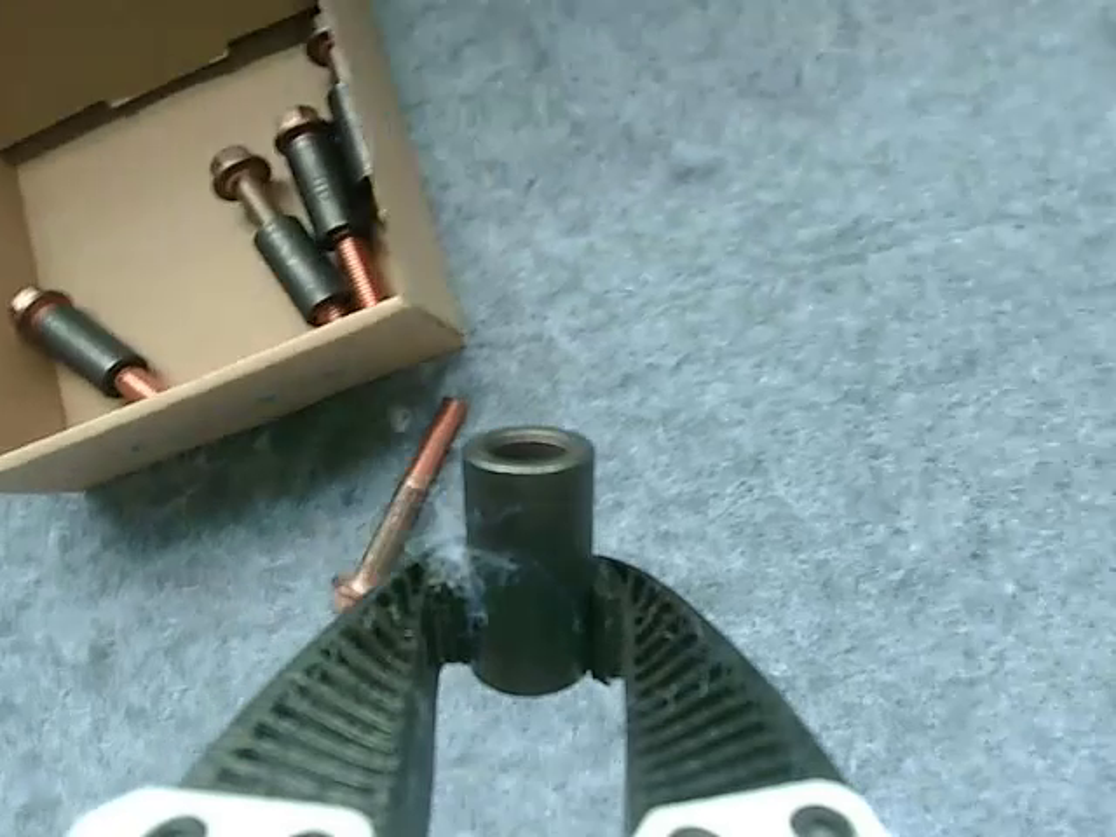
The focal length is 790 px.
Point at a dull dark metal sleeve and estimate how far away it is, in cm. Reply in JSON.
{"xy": [529, 475], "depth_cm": 9.8}
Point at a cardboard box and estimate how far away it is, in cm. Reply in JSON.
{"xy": [114, 222], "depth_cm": 28.5}
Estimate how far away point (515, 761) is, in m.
0.24
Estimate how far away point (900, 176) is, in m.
0.24
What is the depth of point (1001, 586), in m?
0.22
